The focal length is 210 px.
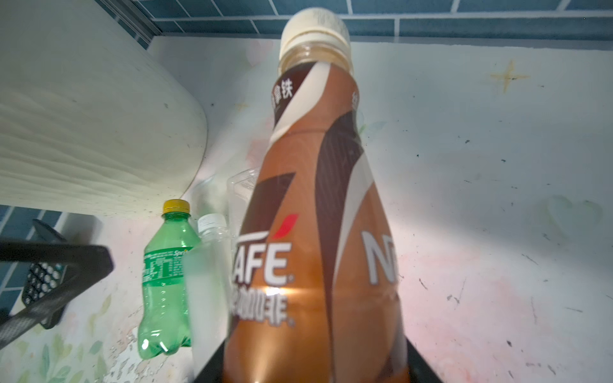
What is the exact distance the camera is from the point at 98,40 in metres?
0.210

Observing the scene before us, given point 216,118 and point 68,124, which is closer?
point 68,124

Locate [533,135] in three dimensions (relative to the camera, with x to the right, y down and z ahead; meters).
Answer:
(0.207, -0.057, 0.201)

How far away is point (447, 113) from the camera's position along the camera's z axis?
23.2 cm

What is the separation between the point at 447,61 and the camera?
0.245 metres

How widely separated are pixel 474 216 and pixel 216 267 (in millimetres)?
253

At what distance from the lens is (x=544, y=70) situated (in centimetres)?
21.2

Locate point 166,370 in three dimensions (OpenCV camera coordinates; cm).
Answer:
(-18.2, 19.7, 26.8)

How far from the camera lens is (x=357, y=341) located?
49 millimetres

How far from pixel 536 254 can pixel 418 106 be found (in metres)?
0.169

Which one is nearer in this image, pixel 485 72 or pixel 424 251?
pixel 424 251

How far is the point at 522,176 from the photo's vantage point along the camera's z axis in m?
0.197

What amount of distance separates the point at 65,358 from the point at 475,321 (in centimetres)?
55.5

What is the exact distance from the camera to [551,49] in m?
0.214

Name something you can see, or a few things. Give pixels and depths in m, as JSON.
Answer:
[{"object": "brown-labelled bottle", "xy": [315, 232], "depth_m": 0.054}]

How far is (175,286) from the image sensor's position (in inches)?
9.13

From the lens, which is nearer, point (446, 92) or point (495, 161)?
point (495, 161)

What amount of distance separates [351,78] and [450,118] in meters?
0.194
